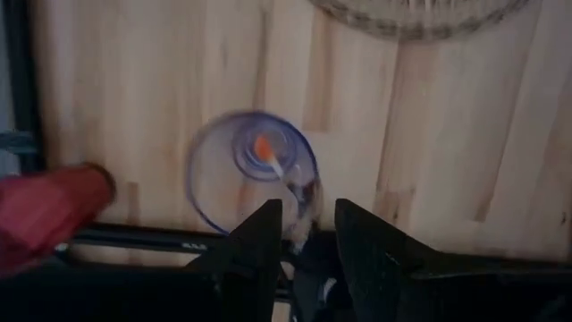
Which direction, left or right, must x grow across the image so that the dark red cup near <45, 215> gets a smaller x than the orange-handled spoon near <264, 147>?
right
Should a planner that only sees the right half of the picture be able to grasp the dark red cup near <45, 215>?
no
